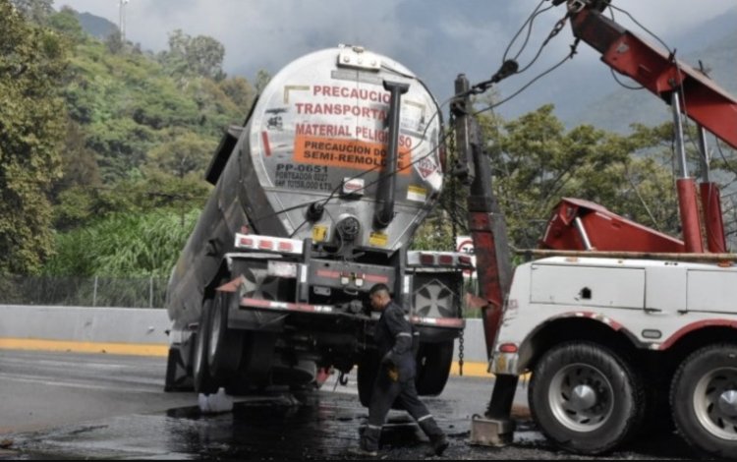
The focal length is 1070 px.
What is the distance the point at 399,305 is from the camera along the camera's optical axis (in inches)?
428

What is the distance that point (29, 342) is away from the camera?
97.3 ft

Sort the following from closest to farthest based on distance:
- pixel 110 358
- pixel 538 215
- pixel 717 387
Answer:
1. pixel 717 387
2. pixel 110 358
3. pixel 538 215

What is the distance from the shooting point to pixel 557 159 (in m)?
32.1

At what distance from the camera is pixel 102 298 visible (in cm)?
2872

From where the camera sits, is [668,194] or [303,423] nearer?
[303,423]

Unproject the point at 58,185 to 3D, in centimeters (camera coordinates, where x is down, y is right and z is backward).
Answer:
(-301, -2044, -7062)

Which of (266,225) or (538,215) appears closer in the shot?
(266,225)

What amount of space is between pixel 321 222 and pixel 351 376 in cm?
980

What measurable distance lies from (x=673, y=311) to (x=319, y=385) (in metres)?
7.79

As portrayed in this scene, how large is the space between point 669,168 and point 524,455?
2856 cm

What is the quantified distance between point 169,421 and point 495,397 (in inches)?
161

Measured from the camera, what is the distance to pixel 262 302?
1040 cm

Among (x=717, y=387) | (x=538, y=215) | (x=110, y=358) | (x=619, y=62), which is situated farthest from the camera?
(x=538, y=215)

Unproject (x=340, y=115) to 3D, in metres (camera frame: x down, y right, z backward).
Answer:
(-1.19, -0.29, -11.02)

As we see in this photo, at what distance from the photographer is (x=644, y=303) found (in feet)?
30.1

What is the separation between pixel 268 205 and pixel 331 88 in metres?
1.38

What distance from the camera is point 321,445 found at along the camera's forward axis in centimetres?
1038

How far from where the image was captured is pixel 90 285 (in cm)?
2895

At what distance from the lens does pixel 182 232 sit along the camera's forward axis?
35000 millimetres

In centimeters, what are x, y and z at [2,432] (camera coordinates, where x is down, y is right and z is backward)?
(205, -373, -1091)

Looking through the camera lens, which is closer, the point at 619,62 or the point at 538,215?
the point at 619,62

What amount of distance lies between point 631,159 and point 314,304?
23.0 meters
